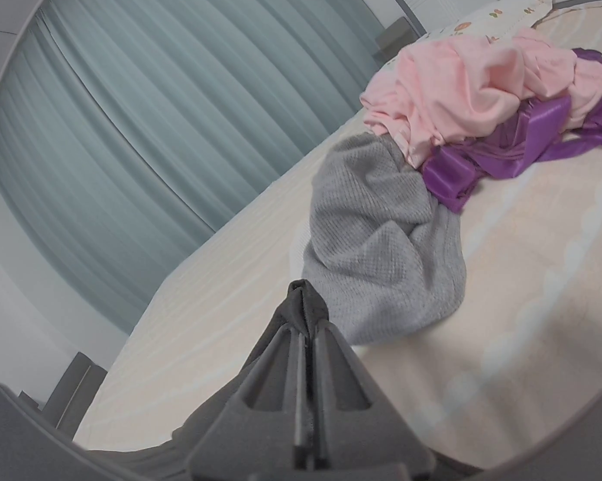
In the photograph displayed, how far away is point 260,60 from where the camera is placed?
0.997m

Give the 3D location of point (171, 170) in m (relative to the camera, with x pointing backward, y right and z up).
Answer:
(-1.234, -0.814, 0.415)

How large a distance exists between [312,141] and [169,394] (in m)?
1.281

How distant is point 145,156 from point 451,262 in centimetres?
159.7

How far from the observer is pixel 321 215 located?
171 millimetres

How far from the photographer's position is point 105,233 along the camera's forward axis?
1.412 meters

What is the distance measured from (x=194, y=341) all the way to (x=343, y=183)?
1.245 ft

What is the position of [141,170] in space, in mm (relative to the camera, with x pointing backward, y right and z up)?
(-1221, -1043, 423)

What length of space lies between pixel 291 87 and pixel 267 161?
1.510 feet

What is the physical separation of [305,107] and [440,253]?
1.263m

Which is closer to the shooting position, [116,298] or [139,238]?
[139,238]

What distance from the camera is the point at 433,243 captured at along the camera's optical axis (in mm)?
152

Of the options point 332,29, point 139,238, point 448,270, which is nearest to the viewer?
point 448,270

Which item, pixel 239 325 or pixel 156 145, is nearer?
pixel 239 325

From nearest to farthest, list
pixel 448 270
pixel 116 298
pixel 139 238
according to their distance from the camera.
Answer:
pixel 448 270
pixel 139 238
pixel 116 298

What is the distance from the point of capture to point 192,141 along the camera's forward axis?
1166 mm

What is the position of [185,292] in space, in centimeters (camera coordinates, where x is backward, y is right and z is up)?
(-68.5, -37.5, -17.6)

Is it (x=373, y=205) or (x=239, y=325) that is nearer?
(x=373, y=205)

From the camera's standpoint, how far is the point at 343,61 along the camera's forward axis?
3.486 feet

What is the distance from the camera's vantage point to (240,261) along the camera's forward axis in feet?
1.712

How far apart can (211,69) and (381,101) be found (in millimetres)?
1275

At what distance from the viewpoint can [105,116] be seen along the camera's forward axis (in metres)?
1.024

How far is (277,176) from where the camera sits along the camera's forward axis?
4.253 feet
